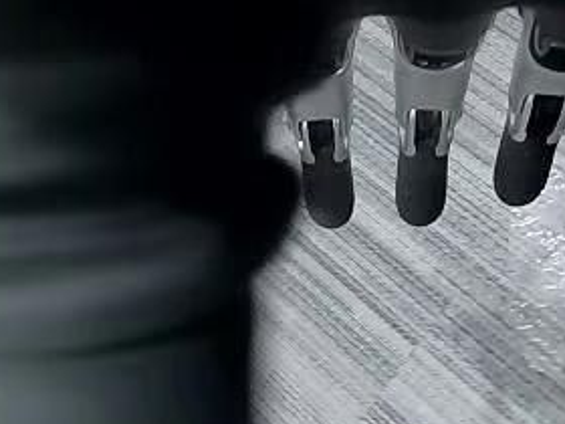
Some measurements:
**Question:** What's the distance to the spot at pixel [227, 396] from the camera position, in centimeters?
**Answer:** About 14.1 cm.

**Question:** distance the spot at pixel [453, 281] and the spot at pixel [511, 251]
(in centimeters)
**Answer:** My estimate is 6.4 cm.

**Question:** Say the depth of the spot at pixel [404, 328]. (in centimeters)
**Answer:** 60.5 cm, roughly.

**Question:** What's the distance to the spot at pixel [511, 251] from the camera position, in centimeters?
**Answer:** I'd estimate 56.9 cm.

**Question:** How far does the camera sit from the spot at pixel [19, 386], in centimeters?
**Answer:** That's 9.2 cm.

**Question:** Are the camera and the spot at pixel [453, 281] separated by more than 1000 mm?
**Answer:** No

